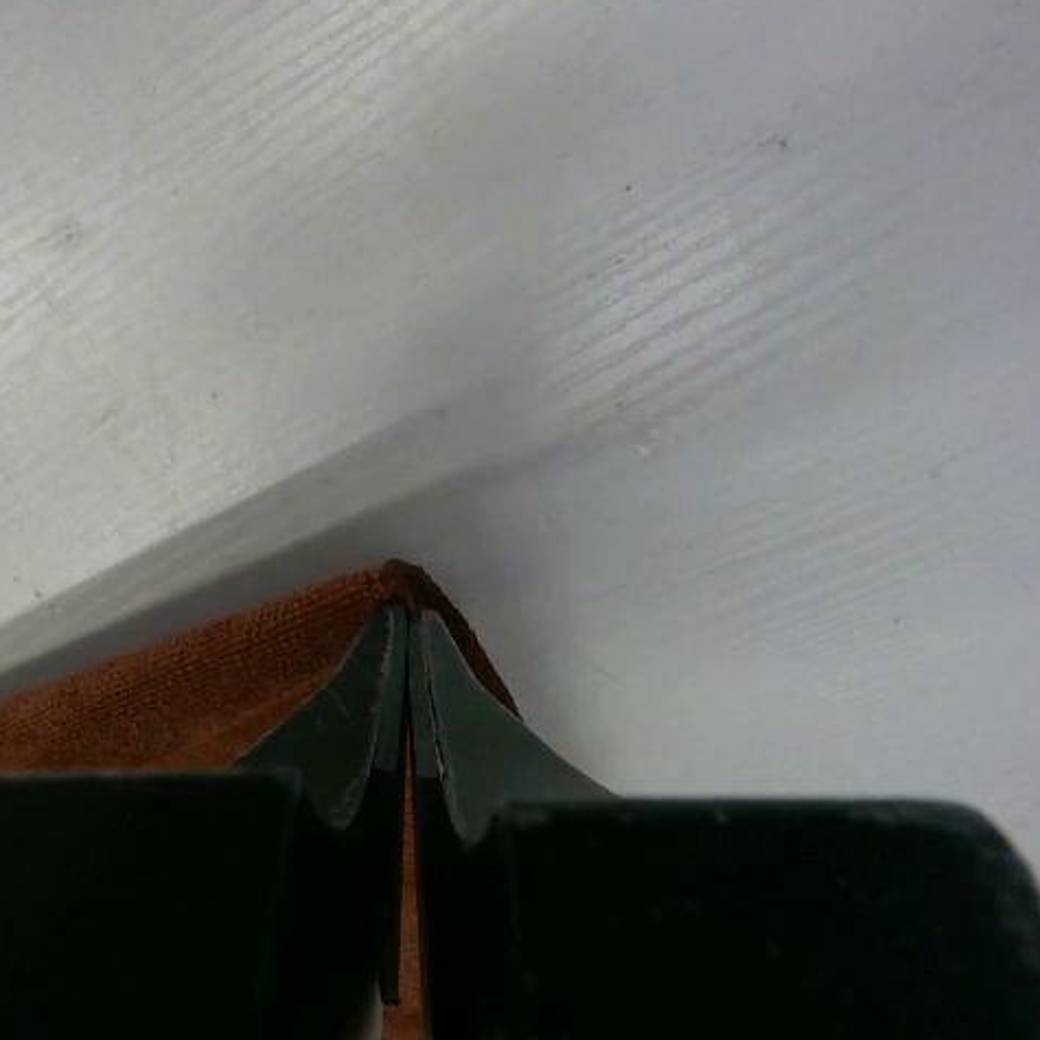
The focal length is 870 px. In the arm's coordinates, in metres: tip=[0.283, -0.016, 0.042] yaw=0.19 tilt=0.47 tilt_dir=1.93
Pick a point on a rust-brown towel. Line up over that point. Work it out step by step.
Rust-brown towel: at (187, 701)
Going straight down, the gripper lands at: (424, 547)
Gap right in the picture ≈ -0.053 m
Gap up in the picture ≈ -0.038 m
Picture right, in the arm's axes = (cos(yaw), sin(yaw)) = (cos(0.19), sin(0.19)) = (0.982, 0.189)
Picture up, in the arm's axes = (-sin(yaw), cos(yaw)) = (-0.189, 0.982)
Move = gap right · picture right + gap up · picture up = -0.053 · (0.982, 0.189) + (-0.038) · (-0.189, 0.982) = (-0.045, -0.047) m
Target = tip + move = (0.283, -0.016) + (-0.045, -0.047) = (0.238, -0.063) m
Distance to move = √((-0.045)² + (-0.047)²) = 0.065 m
Lined up already (within 0.02 m)? 0.065 ≥ 0.02, so no
